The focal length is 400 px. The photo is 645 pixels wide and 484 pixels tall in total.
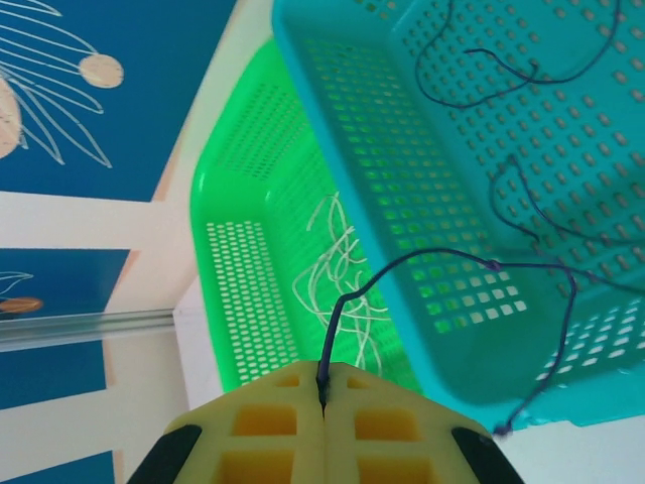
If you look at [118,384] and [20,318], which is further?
[118,384]

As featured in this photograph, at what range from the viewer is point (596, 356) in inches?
6.52

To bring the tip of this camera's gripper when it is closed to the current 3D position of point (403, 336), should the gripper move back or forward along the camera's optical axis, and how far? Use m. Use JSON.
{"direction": "forward", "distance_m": 0.119}

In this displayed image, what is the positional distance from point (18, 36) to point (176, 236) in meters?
0.349

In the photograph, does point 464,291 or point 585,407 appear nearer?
point 585,407

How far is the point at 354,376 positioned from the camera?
83 millimetres

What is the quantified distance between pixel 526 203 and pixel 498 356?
4.41 inches

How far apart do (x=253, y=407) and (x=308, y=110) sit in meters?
0.244

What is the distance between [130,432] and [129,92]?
62.8 centimetres

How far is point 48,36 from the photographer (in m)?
0.313

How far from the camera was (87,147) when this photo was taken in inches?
16.51

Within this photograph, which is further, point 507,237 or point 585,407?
point 507,237

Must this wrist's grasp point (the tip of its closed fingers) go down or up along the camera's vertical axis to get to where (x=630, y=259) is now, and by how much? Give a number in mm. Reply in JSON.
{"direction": "up", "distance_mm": 24}

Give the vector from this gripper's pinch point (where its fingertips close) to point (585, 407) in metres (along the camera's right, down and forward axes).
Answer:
(0.098, 0.028, 0.053)

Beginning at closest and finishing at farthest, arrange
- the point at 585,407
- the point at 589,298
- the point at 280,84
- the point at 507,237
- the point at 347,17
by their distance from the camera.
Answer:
the point at 585,407 → the point at 589,298 → the point at 507,237 → the point at 347,17 → the point at 280,84

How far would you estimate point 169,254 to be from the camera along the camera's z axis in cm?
66.1

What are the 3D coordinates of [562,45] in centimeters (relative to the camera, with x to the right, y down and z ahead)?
(15.3, -12.4, 24.7)

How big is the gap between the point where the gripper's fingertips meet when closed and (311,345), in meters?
0.357

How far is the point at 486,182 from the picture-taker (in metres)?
0.286

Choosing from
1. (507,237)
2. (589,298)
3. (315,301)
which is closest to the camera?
(589,298)

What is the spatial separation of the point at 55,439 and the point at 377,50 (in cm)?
77.5

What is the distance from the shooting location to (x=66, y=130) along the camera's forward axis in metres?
0.393

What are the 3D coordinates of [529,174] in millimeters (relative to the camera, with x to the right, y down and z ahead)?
(139, -45, 262)

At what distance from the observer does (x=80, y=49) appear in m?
0.329

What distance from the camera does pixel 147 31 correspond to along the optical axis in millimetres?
334

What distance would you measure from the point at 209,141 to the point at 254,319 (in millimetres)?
207

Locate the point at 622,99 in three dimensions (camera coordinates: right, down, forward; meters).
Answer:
(0.172, -0.081, 0.223)
